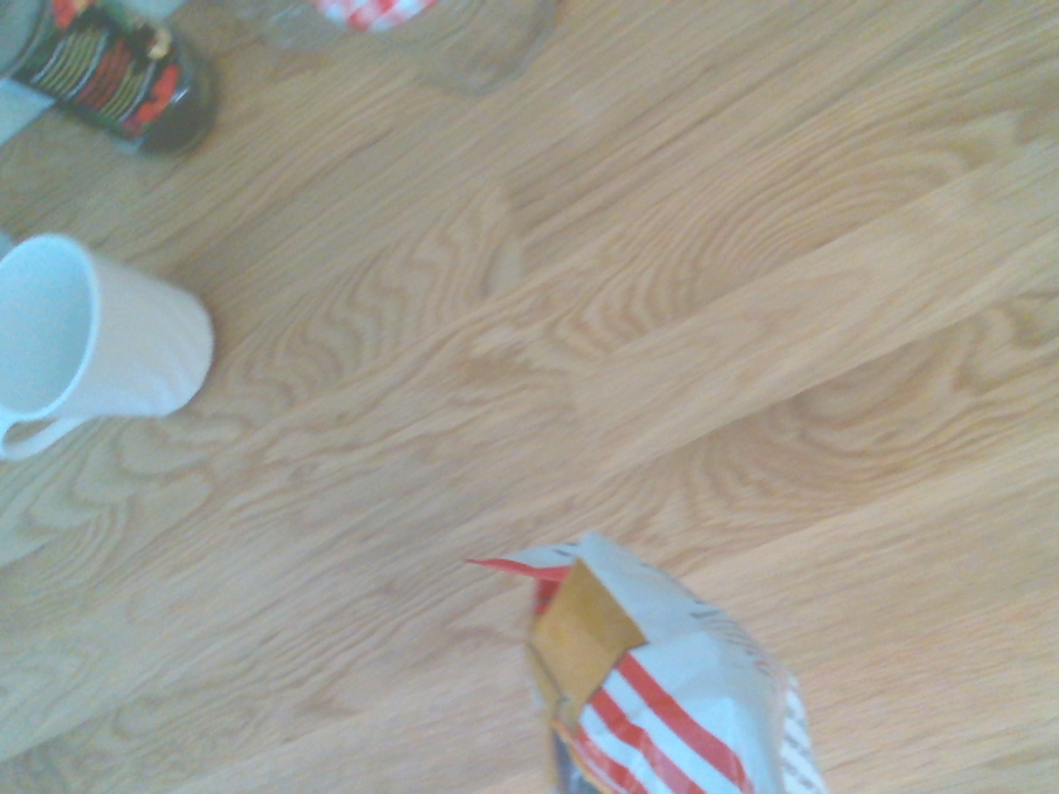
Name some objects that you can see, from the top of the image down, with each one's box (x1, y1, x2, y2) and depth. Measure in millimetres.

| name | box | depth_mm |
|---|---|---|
| dark glass jar | [0, 0, 217, 154] | 477 |
| clear glass jar | [374, 0, 556, 94] | 435 |
| white mug | [0, 235, 213, 460] | 492 |

